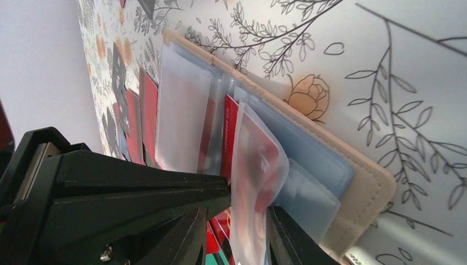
Looking at this photo's reflection in a mirror, which side of the picture is the black VIP card @ (x=119, y=70) on, left or right?
Right
Turning the photo upside down by flipping it top to bottom, on which side would the card holder @ (x=370, y=190) appear, right or left?
Right
